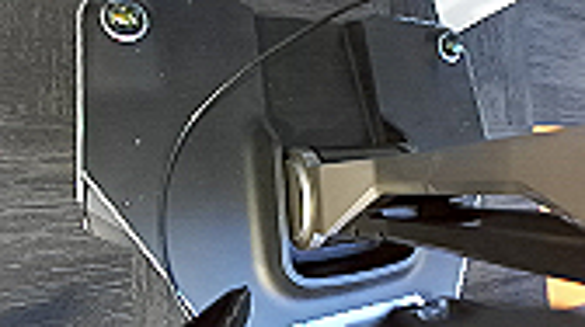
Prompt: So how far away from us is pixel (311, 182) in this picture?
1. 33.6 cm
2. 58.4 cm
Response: 1.

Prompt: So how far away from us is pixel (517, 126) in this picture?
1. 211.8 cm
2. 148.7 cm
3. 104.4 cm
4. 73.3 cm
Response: 3.

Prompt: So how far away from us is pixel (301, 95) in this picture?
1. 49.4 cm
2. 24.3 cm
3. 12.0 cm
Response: 1.

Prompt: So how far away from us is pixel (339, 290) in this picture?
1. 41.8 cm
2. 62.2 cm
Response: 1.

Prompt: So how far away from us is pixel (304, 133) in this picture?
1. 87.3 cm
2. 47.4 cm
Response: 2.

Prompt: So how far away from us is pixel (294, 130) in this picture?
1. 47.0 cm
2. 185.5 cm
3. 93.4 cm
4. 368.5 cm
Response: 1.

